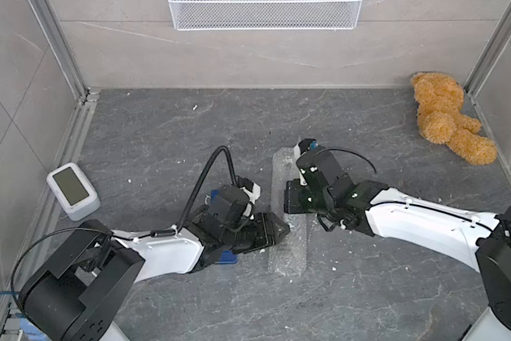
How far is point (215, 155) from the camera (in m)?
0.764
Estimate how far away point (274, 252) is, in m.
0.867
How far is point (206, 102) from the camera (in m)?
1.206
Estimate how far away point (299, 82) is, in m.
1.253
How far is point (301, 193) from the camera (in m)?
0.795
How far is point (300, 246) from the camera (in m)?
0.869
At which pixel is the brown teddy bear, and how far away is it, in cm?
(439, 97), 110.3 cm
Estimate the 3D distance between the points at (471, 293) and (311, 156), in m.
0.485
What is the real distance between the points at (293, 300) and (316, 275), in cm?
7.4
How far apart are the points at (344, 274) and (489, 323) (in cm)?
36.1
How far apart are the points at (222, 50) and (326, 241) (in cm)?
58.9
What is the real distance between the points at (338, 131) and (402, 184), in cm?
22.0
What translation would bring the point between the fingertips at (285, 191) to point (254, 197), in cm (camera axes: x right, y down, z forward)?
-6.9, 0.6, -3.7
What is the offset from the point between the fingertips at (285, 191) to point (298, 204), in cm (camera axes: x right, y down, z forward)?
1.7, 0.9, -10.0
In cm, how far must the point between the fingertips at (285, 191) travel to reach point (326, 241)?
15.6
